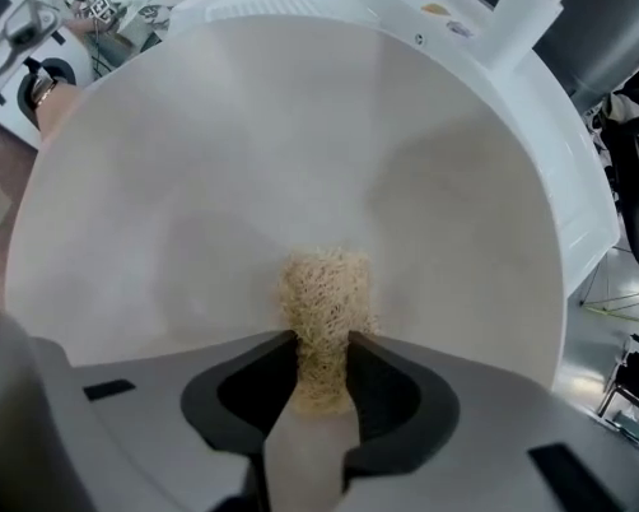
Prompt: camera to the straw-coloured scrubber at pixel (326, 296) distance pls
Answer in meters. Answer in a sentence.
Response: From the lens, the straw-coloured scrubber at pixel (326, 296) is about 0.103 m away.

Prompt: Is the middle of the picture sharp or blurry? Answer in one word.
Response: Sharp

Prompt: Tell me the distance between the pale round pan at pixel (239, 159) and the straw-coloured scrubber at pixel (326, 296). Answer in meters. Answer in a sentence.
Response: The estimated distance from the straw-coloured scrubber at pixel (326, 296) to the pale round pan at pixel (239, 159) is 0.117 m.

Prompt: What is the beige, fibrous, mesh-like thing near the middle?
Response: A loofah-like scrubber

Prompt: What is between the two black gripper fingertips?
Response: A straw-coloured, fibrous scrubber is between the fingertips.

